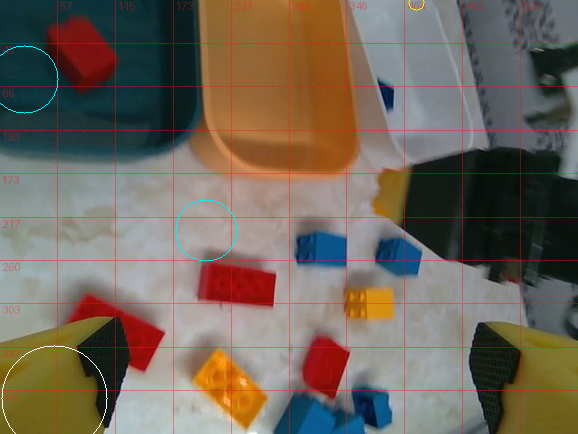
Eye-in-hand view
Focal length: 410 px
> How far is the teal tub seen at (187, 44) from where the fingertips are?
29.3 cm
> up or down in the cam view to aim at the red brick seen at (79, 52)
up
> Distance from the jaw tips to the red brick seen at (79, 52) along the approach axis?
24.3 cm
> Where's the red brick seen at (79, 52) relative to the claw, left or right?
left
